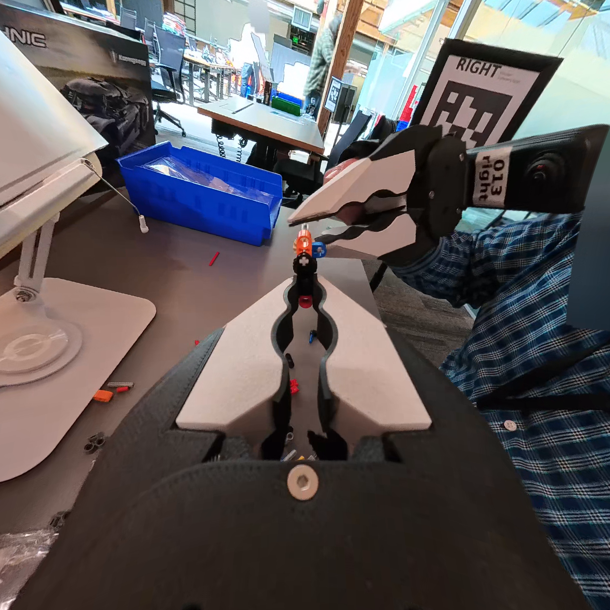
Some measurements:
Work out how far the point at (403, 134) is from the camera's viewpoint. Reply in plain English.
Somewhere near 16.8 centimetres.
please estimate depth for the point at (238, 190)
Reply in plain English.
64.6 centimetres or so.
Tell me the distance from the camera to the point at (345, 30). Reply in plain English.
Roughly 297.6 centimetres.
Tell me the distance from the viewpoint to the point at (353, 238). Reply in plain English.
17.0 centimetres.
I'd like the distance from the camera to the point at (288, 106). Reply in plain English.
Around 245.1 centimetres.
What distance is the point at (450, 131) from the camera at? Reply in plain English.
Around 66.1 centimetres.
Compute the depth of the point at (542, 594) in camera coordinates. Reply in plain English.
Roughly 3.8 centimetres.
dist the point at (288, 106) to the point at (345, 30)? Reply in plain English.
Best guess: 153.4 centimetres.
